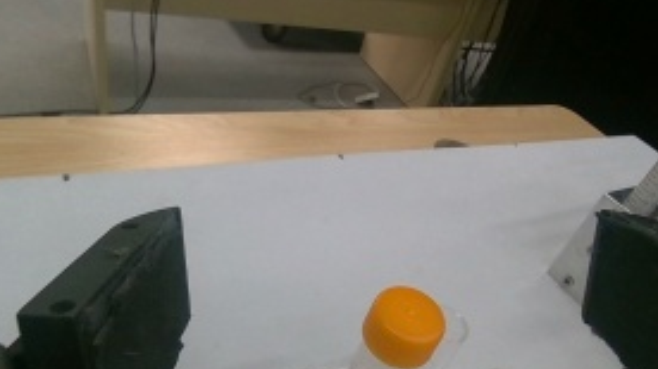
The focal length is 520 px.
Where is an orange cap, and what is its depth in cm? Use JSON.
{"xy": [406, 320], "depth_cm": 13.7}
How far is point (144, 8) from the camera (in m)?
1.36
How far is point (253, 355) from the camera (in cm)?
26.0
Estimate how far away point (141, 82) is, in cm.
176.9
